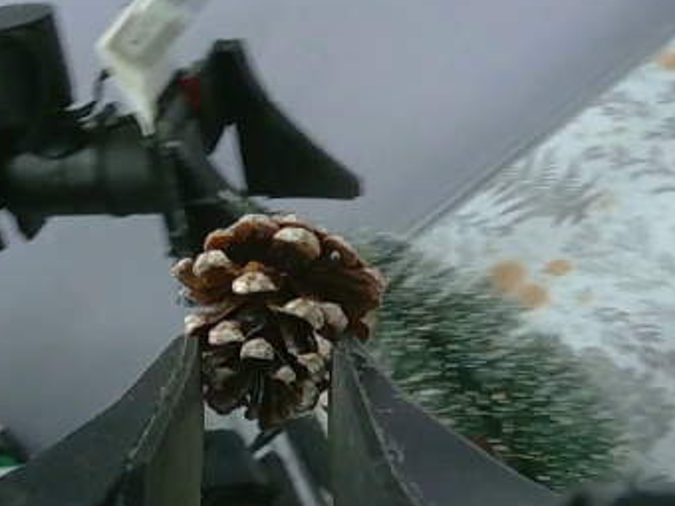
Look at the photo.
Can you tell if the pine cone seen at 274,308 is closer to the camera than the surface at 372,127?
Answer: Yep
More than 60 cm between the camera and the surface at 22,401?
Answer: Yep
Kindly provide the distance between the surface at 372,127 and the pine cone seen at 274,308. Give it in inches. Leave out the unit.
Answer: 29.0
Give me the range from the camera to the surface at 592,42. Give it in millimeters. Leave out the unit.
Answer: 924
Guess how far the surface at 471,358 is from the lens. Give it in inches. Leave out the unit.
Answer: 13.7
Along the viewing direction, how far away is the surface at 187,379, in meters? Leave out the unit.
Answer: 0.115
